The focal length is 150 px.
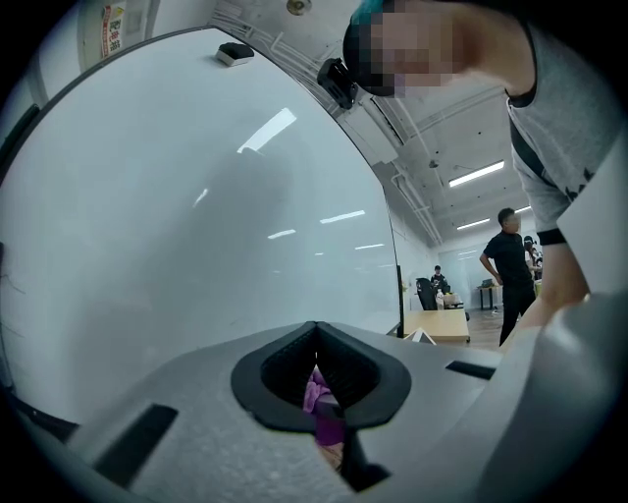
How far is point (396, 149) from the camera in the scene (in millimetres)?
2259

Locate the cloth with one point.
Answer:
[311, 399]

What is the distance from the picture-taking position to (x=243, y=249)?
18.1 cm

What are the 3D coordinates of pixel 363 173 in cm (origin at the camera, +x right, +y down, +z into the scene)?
(24.9, -35.5, 63.8)

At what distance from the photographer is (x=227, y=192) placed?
0.566 feet

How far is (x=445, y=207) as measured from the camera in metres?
3.78

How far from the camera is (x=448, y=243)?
3.73 meters

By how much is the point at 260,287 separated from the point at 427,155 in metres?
3.88

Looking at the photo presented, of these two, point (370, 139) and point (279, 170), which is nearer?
point (279, 170)

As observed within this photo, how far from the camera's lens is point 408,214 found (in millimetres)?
3496

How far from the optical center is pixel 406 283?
251.9cm

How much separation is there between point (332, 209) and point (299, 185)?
0.11 m

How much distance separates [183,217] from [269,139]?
0.21 m

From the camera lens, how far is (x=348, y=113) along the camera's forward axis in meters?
1.36

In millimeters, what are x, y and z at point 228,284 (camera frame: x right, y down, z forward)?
(-97, 42, 159)

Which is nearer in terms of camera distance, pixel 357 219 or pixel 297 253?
pixel 297 253

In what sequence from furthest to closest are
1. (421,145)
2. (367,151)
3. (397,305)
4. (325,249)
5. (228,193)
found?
1. (421,145)
2. (367,151)
3. (397,305)
4. (325,249)
5. (228,193)

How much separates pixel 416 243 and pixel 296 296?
4.32 m
